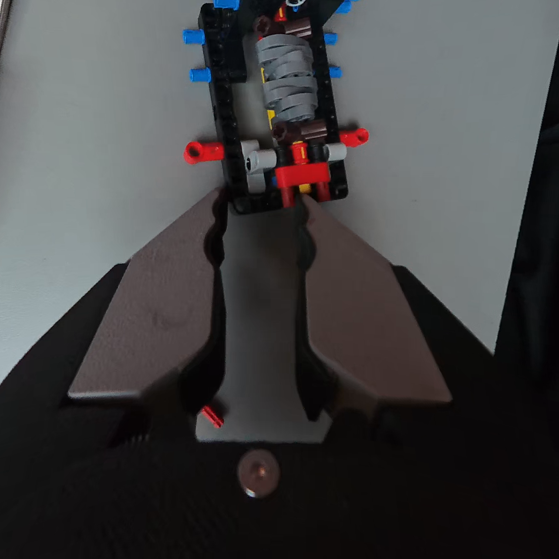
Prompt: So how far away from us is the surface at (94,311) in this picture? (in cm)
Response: 8

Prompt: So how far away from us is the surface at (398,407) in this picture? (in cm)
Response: 7

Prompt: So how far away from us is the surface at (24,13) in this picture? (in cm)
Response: 11

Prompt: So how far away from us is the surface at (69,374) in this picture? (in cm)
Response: 7

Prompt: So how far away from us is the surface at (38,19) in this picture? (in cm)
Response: 11

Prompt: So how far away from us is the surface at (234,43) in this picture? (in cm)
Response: 13

